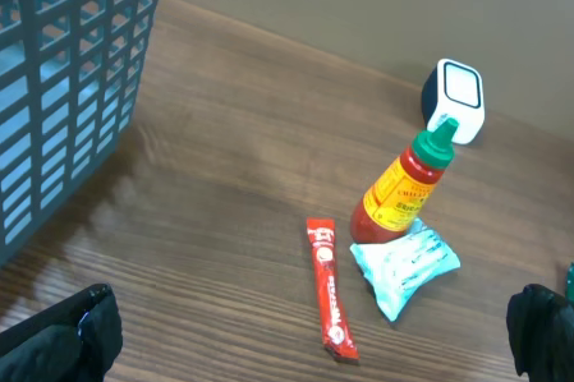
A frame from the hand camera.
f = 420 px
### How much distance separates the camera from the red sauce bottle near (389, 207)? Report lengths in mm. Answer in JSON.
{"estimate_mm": 438}

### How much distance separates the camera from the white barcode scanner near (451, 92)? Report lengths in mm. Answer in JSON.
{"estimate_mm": 684}

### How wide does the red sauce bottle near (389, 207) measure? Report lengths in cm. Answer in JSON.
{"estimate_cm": 4.9}

